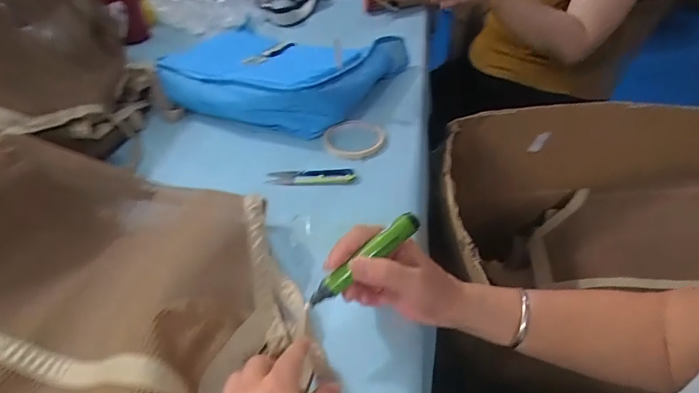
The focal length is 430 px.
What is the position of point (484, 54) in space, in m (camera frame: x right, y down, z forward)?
(0.285, -0.300, 0.907)

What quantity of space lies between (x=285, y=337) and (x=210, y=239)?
175 millimetres

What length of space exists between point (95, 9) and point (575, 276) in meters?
0.957

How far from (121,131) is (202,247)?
25.2 centimetres

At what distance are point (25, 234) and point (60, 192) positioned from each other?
2.15 inches

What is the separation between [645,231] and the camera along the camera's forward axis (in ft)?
2.470

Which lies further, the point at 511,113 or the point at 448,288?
the point at 511,113

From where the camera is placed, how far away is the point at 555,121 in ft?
2.487

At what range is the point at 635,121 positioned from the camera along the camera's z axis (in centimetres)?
76.4

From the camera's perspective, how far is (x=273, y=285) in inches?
16.95

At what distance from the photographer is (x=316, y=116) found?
0.631 meters

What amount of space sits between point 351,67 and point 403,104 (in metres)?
0.118

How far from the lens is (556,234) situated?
2.679ft

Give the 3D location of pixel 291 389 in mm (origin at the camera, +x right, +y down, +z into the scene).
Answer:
(-39, 130, 289)

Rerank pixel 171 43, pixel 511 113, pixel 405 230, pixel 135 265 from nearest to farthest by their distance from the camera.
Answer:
pixel 405 230 → pixel 135 265 → pixel 511 113 → pixel 171 43

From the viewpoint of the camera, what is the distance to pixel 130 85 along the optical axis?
0.719 m

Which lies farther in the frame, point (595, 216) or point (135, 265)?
point (595, 216)

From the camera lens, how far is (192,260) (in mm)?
508

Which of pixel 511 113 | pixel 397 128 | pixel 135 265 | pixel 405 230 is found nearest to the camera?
pixel 405 230

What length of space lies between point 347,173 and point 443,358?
0.263 metres

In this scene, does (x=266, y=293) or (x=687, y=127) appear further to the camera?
(x=687, y=127)

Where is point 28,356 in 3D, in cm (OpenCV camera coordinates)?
(-26.9, 13.4, 35.9)

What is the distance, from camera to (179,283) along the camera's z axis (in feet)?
1.660
